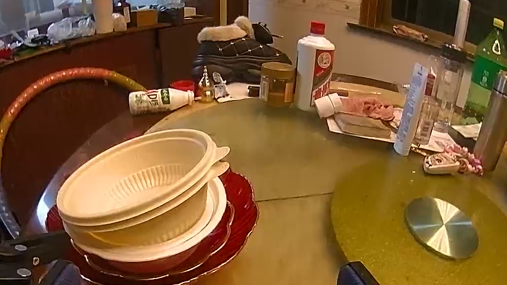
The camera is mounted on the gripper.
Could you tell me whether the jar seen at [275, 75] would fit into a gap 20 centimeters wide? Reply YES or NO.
YES
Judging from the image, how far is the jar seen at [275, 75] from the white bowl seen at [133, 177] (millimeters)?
~398 millimeters
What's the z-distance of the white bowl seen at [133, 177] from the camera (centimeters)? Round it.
It's roughly 32 centimeters from the lens.
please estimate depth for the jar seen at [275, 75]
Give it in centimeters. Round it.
It's about 59 centimeters away.
